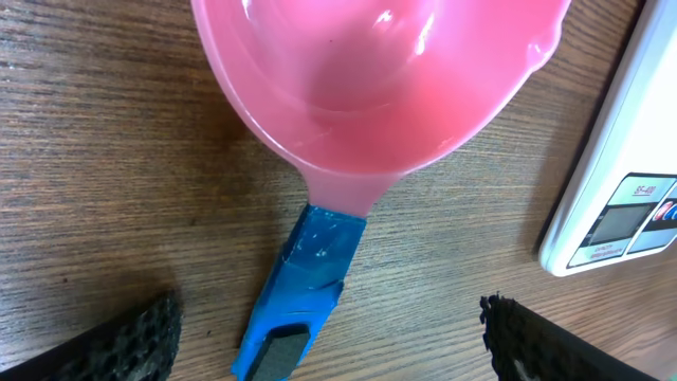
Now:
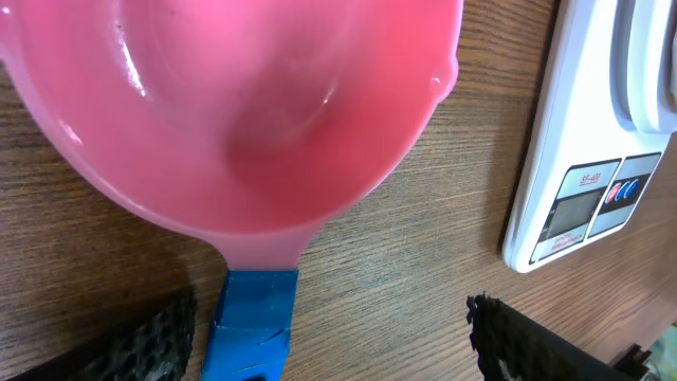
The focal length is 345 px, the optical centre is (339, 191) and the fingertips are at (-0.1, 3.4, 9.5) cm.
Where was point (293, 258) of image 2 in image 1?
[366, 207]
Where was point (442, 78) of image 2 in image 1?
[542, 46]
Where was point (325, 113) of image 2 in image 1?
[410, 71]
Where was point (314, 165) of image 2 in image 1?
[394, 120]
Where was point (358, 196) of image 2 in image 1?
[433, 157]
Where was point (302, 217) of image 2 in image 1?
[382, 165]
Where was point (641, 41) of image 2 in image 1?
out of view
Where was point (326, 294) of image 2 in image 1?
[369, 261]
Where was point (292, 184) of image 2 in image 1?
[372, 135]
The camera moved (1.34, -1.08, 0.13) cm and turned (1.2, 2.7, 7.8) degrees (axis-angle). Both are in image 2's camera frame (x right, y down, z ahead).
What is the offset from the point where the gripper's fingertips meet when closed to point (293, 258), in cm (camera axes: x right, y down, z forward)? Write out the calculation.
Same point in image 1: (366, 207)
Lens distortion: small
Without the rotation = (366, 207) rotated by (-1.2, -2.7, -7.8) degrees = (352, 211)
Disparity in x = 352 - 293 = 59 px
Pixels from centre = 352 - 339 = 13 px
Depth = (focal length * move right - pixels from centre * move ahead) / disparity = (345 * 1.34 - 13 * 0.13) / 59 = (462.3 - 1.69) / 59 = 460.61 / 59 = 7.8 cm
Right of the camera = (x - centre x) * depth / focal length = (293 - 339) * 7.8 / 345 = -1.0 cm
Down from the camera = (y - centre y) * depth / focal length = (258 - 191) * 7.8 / 345 = 1.5 cm
From the fingertips = (right, down, depth) - fingertips = (-1.0, 1.5, 7.8) - (-0.1, 3.4, 9.5) = (-0.9, -1.9, -1.7) cm
Is that point where the fingertips would close? no
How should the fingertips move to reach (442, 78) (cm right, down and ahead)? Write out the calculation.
Same point in image 1: (542, 46)
Lens distortion: small
Without the rotation = (542, 46) rotated by (-1.2, -2.7, -7.8) degrees = (499, 34)
Disparity in x = 499 - 442 = 57 px
Pixels from centre = 499 - 339 = 160 px
Depth = (focal length * move right - pixels from centre * move ahead) / disparity = (345 * 1.34 - 160 * 0.13) / 57 = (462.3 - 20.8) / 57 = 441.5 / 57 = 7.7 cm
Right of the camera = (x - centre x) * depth / focal length = (442 - 339) * 7.7 / 345 = 2.3 cm
Down from the camera = (y - centre y) * depth / focal length = (78 - 191) * 7.7 / 345 = -2.5 cm
From the fingertips = (right, down, depth) - fingertips = (2.3, -2.5, 7.7) - (-0.1, 3.4, 9.5) = (2.4, -5.9, -1.8) cm
Is that point where the fingertips would close? no
